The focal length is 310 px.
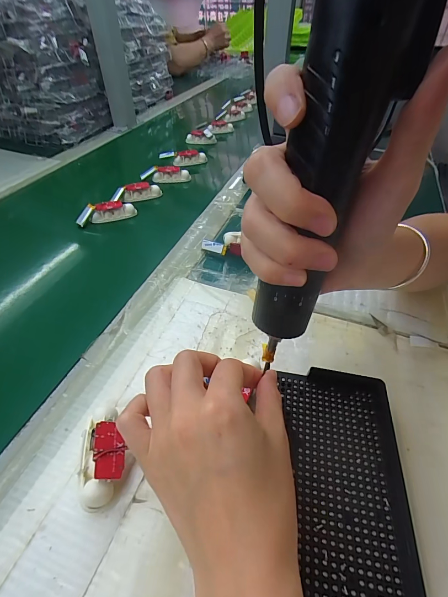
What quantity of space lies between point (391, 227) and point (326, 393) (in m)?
0.139

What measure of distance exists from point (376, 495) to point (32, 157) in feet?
2.434

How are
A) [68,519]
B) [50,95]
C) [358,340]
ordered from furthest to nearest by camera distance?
[50,95] → [358,340] → [68,519]

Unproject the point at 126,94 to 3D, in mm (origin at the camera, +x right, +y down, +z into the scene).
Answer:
(-240, -501, 761)

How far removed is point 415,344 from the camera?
0.958 feet

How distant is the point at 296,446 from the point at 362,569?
6.8 centimetres

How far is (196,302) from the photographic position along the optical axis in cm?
32.6

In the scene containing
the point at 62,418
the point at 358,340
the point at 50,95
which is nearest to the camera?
the point at 62,418

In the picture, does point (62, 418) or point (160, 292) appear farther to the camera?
point (160, 292)

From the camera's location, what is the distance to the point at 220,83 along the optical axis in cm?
121.8

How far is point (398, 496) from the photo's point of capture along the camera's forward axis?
19.2cm

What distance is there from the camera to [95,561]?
177 millimetres

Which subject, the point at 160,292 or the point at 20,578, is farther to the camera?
the point at 160,292

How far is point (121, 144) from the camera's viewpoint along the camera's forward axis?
0.755 meters

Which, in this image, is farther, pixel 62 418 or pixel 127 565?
pixel 62 418

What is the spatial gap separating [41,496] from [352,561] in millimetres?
190

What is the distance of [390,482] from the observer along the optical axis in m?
0.198

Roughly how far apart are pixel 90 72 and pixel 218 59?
119.2 centimetres

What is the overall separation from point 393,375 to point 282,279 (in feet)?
0.597

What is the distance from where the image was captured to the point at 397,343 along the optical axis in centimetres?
29.3

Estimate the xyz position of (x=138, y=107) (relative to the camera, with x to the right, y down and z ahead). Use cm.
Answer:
(-22.8, -50.9, 82.8)

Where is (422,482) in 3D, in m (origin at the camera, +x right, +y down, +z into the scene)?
(0.134, 0.124, 0.209)

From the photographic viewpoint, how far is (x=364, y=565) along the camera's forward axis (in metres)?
0.168
